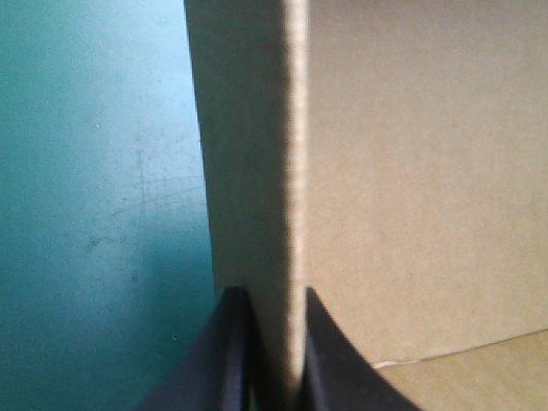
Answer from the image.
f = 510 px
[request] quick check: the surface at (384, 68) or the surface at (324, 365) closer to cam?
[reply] surface at (324, 365)
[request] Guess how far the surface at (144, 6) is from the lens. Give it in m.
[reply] 0.380
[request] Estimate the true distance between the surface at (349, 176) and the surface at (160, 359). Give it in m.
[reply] 0.200
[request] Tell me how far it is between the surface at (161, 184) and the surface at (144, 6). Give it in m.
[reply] 0.138
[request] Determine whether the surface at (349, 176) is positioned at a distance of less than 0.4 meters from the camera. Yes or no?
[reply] Yes
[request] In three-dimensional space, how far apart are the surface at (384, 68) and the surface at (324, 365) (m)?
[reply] 0.123
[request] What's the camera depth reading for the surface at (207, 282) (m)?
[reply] 0.344
